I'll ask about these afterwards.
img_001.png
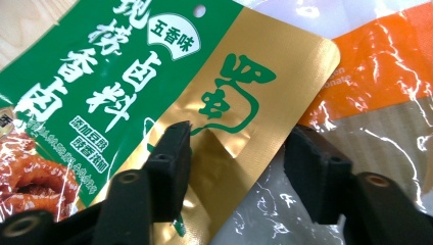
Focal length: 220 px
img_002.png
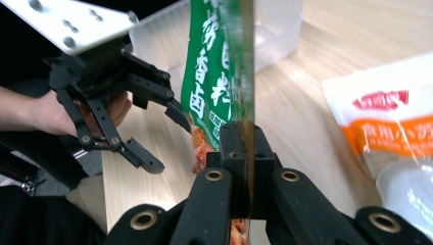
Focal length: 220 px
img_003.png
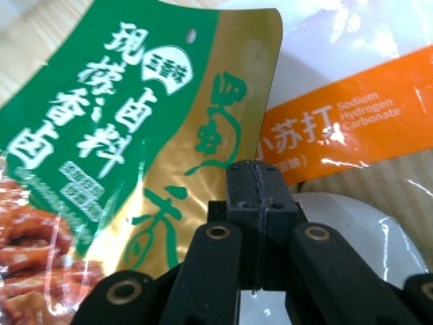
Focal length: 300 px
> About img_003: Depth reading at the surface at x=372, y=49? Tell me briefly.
Approximately 4.6 inches.
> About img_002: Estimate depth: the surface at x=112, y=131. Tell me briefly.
Maybe 7.5 inches.
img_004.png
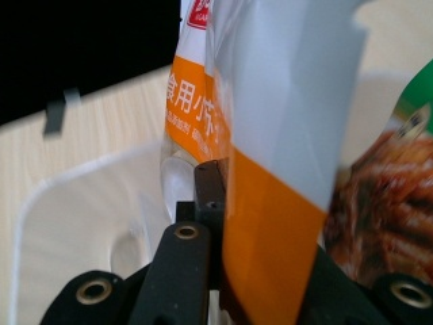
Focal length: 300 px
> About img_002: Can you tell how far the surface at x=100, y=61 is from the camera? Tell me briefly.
7.8 inches.
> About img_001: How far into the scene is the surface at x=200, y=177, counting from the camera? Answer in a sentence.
I'd estimate 3.7 inches.
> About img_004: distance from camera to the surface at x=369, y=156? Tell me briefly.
Estimated at 7.6 inches.
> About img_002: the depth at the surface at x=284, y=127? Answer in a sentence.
That's 10.6 inches.
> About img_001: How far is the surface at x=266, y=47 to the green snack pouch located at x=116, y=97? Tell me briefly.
Roughly 3.3 inches.
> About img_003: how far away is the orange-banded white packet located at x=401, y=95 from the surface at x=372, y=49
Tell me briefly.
About 0.9 inches, straight-line.
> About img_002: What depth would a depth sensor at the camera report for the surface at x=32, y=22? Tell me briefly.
About 6.2 inches from the camera.
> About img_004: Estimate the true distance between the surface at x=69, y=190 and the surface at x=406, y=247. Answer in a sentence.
My estimate is 7.2 inches.
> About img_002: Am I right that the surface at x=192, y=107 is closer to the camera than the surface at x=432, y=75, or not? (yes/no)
yes
